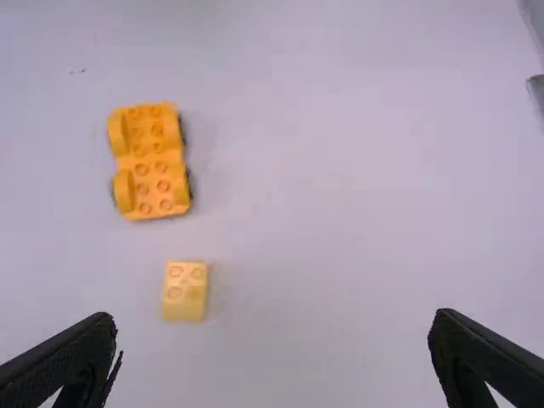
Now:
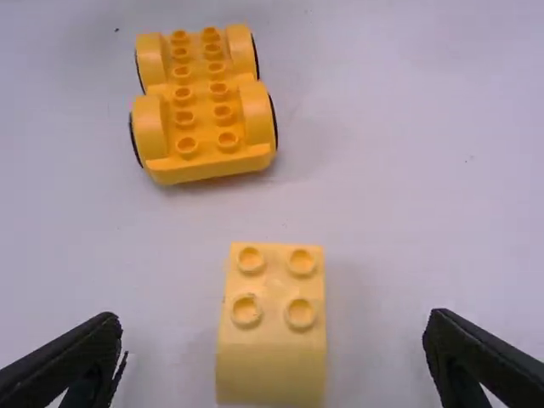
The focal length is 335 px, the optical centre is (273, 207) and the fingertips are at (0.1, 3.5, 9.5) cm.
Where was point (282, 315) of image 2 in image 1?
[187, 293]
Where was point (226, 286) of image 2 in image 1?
[164, 282]
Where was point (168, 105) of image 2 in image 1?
[131, 174]
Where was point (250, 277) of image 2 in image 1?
[174, 277]
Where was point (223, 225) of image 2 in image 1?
[164, 242]
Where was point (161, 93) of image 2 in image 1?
[127, 168]
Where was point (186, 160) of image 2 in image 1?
[144, 214]
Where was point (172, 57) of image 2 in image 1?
[130, 135]
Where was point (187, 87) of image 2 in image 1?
[141, 162]
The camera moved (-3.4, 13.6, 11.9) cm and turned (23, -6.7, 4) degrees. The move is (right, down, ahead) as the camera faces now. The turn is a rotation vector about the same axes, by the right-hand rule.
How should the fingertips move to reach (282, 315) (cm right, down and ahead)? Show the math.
In image 1: (187, 293)
Lens distortion: small
With the camera's turn undone = (187, 293) rotated by (-23, 6.7, -4) degrees = (227, 465)
Disparity in y = 465 − 315 = 150 px
Pixels from centre = 465 − 207 = 258 px
Depth = (focal length × move down − pixels from centre × move ahead) ÷ disparity = (335 × 13.6 − 258 × 11.9) ÷ 150 = (4556 − 3070.2) ÷ 150 = 1485.8 ÷ 150 = 9.9 cm
Right of the camera = (x − centre x) × depth ÷ focal length = (282 − 273) × 9.9 ÷ 335 = 0.3 cm
Down from the camera = (y − centre y) × depth ÷ focal length = (315 − 207) × 9.9 ÷ 335 = 3.2 cm
From the fingertips = (right, down, depth) − fingertips = (0.3, 3.2, 9.9) − (0.1, 3.5, 9.5) = (0.2, -0.3, 0.4) cm
Between the fingers? maybe
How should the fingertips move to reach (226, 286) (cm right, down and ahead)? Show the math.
In image 1: (164, 282)
Lens distortion: small
With the camera's turn undone = (164, 282) rotated by (-23, 6.7, -4) degrees = (201, 449)
Disparity in y = 449 − 286 = 163 px
Pixels from centre = 449 − 207 = 242 px
Depth = (focal length × move down − pixels from centre × move ahead) ÷ disparity = (335 × 13.6 − 242 × 11.9) ÷ 163 = (4556 − 2879.8) ÷ 163 = 1676.2 ÷ 163 = 10.3 cm
Right of the camera = (x − centre x) × depth ÷ focal length = (226 − 273) × 10.3 ÷ 335 = -1.4 cm
Down from the camera = (y − centre y) × depth ÷ focal length = (286 − 207) × 10.3 ÷ 335 = 2.4 cm
From the fingertips = (right, down, depth) − fingertips = (-1.4, 2.4, 10.3) − (0.1, 3.5, 9.5) = (-1.5, -1.1, 0.8) cm
Between the fingers? maybe
